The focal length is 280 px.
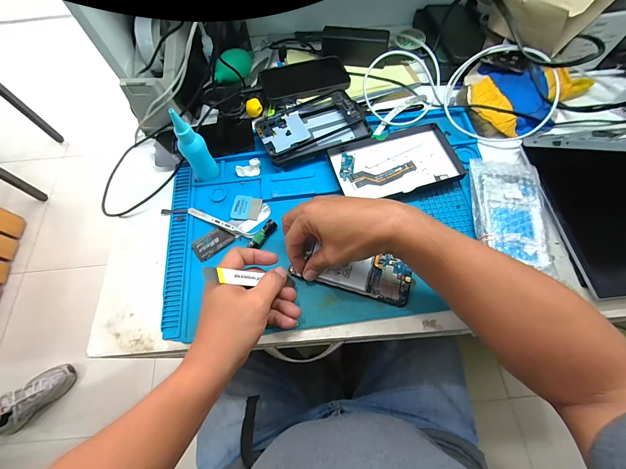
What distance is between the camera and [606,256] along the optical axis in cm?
74.3

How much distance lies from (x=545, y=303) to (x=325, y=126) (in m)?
0.362

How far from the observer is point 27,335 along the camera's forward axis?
1.155m

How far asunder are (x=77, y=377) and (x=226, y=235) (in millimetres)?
1109

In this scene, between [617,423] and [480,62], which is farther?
[480,62]

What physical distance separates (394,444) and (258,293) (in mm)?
220

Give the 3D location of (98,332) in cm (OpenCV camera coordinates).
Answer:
(-27.1, 12.4, 35.8)

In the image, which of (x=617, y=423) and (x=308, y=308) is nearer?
(x=617, y=423)

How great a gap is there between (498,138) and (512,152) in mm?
32

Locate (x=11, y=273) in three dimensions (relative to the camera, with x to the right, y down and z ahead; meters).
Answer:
(-1.253, 0.163, 1.174)

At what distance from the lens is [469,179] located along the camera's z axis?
41.6 cm

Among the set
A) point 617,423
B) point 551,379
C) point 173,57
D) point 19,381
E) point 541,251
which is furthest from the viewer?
point 19,381

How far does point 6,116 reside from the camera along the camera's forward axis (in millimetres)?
1437

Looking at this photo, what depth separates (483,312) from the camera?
26.0cm

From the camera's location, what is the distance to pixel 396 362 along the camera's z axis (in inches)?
20.23

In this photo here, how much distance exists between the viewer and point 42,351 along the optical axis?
1.183 metres

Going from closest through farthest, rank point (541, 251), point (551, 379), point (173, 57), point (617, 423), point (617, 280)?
point (617, 423) < point (551, 379) < point (541, 251) < point (173, 57) < point (617, 280)

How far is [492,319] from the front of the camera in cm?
25.8

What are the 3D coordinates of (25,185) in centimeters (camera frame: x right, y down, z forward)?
(-124.7, -21.1, 122.4)

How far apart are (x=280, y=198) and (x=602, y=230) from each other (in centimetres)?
82.7

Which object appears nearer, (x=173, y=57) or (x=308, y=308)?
(x=308, y=308)

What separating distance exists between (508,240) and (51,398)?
1436 millimetres

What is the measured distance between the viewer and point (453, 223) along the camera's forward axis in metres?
0.400
